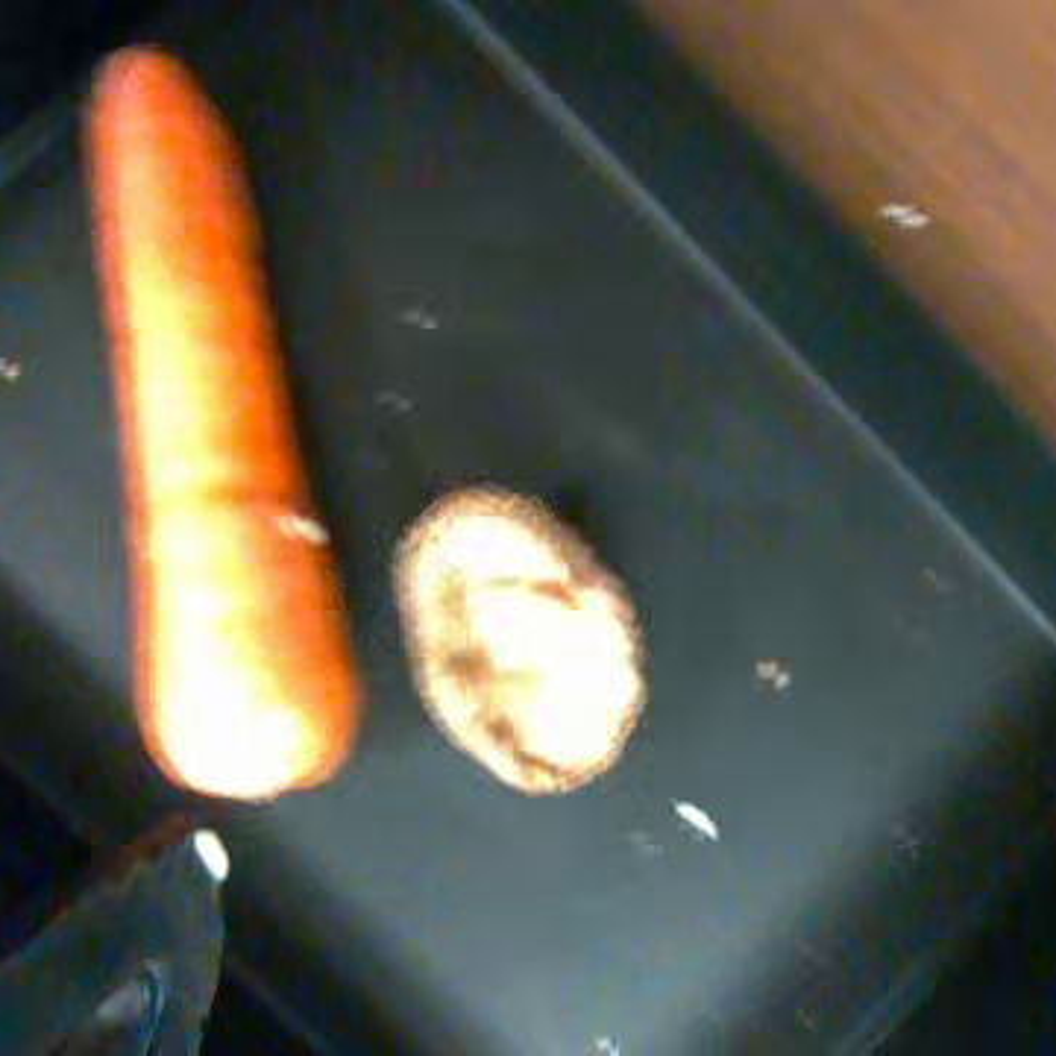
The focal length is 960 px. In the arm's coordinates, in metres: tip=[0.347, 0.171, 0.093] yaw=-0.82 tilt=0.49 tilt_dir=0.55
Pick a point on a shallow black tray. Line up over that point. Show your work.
Shallow black tray: pixel (599, 327)
Where the gripper would land: (602, 723)
Gap right in the picture ≈ -0.001 m
Gap up in the picture ≈ 0.077 m
Picture right, in the arm's axes = (cos(yaw), sin(yaw)) = (cos(-0.82), sin(-0.82)) = (0.682, -0.731)
Picture up, in the arm's axes = (-sin(yaw), cos(yaw)) = (0.731, 0.682)
Move = gap right · picture right + gap up · picture up = -0.001 · (0.682, -0.731) + 0.077 · (0.731, 0.682) = (0.056, 0.053) m
Target = tip + move = (0.347, 0.171) + (0.056, 0.053) = (0.403, 0.224) m
Length of the move = √(0.056² + 0.053²) = 0.077 m
Lined up before the move (within 0.02 m)? 0.077 ≥ 0.02, so no
